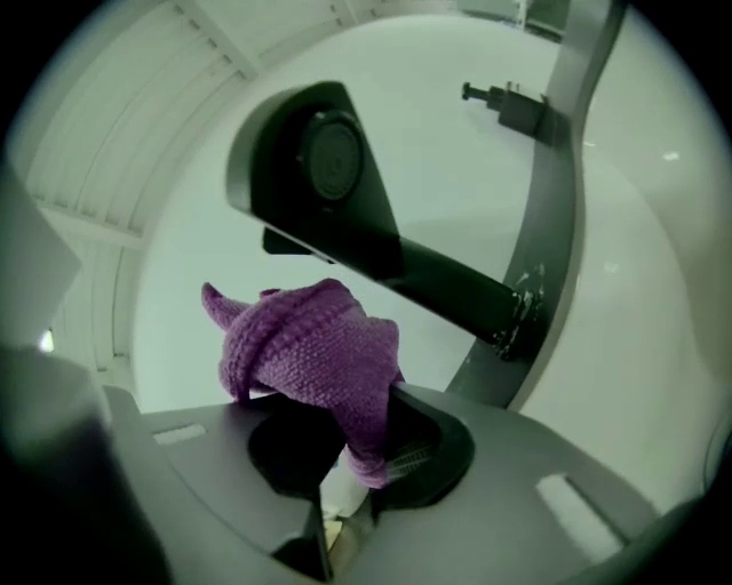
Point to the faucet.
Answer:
[342,193]

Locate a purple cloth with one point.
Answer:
[316, 354]

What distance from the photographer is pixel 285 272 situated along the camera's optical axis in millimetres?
241

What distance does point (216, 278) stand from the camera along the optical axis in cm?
29.8

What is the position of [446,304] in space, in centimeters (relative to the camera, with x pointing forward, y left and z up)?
(11.2, -5.4, -0.9)

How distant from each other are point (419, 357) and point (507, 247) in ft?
0.530

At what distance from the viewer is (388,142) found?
228 mm

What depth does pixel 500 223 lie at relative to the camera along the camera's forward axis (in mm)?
169

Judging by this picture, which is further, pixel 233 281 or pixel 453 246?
pixel 233 281

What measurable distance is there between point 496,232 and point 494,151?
0.147 metres

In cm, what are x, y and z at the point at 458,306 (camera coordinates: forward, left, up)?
(11.0, -6.2, -1.0)

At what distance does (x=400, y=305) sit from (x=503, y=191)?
20.4 cm

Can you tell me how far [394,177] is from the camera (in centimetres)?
21.5

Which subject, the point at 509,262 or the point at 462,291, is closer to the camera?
the point at 462,291

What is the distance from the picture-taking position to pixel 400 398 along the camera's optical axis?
0.073 m

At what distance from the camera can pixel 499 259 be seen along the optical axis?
0.165 m

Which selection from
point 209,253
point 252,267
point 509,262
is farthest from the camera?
point 209,253

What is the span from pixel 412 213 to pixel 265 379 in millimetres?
218

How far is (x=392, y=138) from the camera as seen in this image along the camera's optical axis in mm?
227
